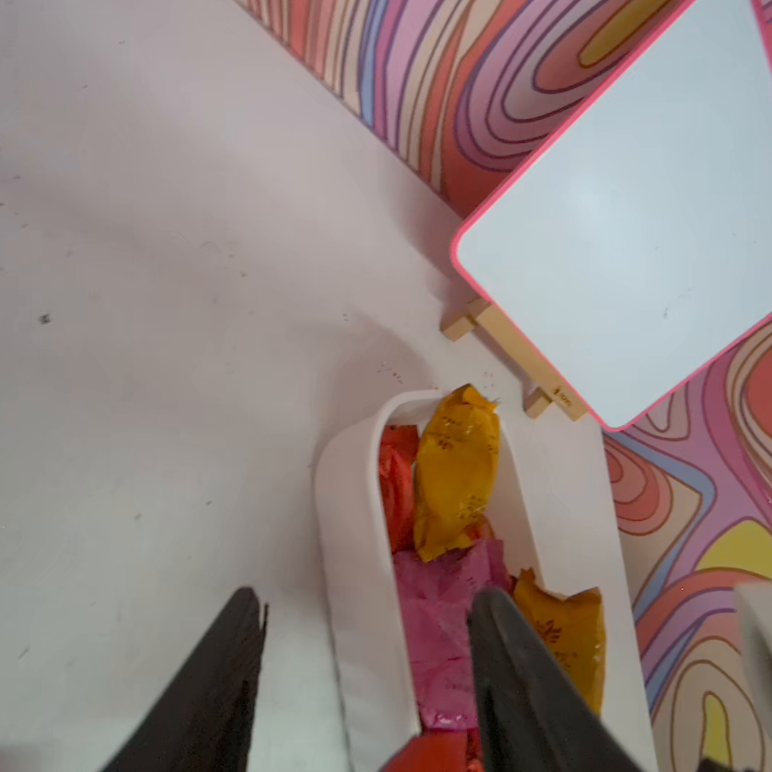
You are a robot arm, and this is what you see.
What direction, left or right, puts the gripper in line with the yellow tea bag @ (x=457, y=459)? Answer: Right
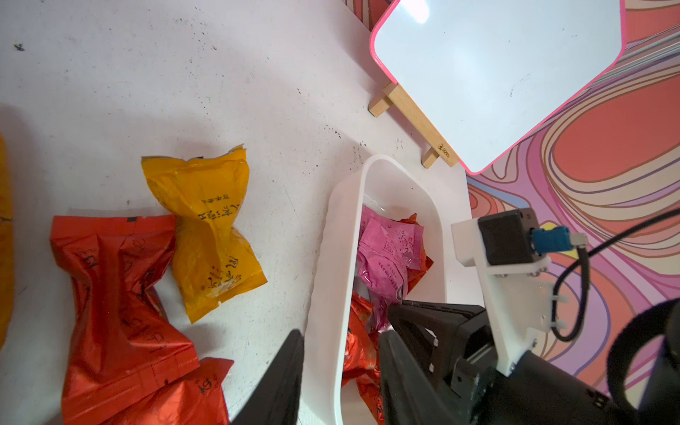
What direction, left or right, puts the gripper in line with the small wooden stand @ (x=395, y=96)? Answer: Right
